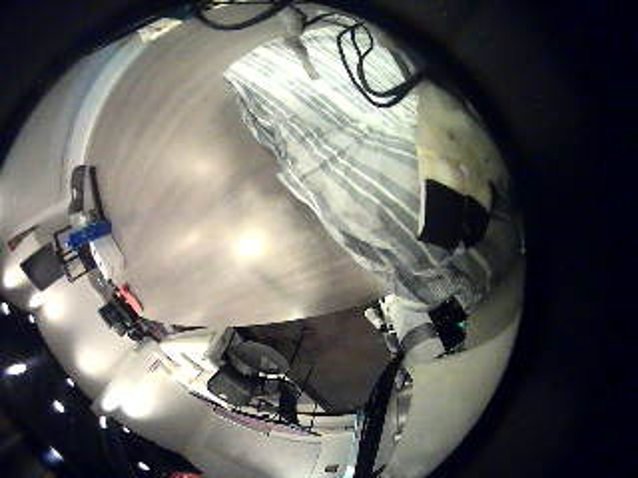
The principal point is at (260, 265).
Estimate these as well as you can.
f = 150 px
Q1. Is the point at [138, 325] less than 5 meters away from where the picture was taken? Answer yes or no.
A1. yes

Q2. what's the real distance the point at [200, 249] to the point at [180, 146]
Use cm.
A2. Roughly 24.3 centimeters in a straight line.

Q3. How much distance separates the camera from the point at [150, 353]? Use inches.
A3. The depth is 123.2 inches.

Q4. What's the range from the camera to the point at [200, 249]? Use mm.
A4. It's roughly 345 millimeters from the lens.

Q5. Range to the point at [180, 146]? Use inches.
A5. That's 9.4 inches.

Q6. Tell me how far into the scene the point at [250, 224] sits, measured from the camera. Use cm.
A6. It's about 27.1 centimeters away.

